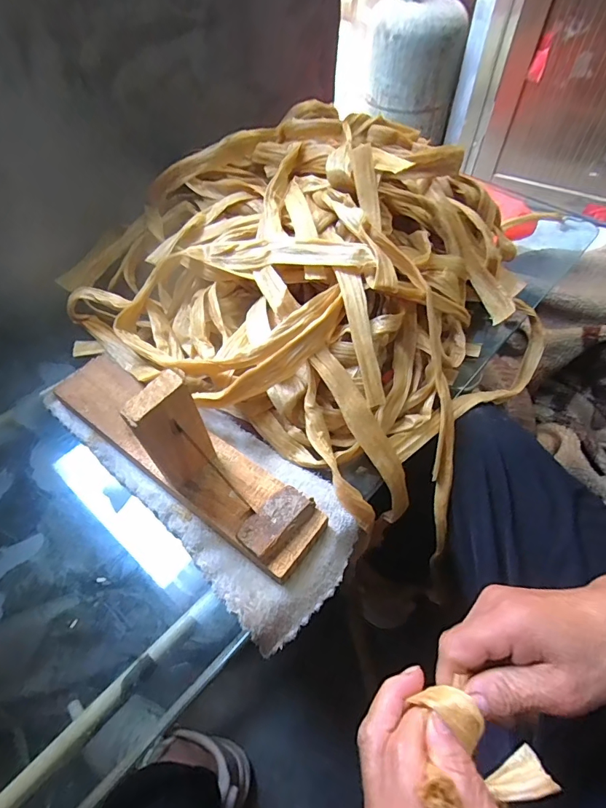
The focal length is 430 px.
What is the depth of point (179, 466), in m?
0.298
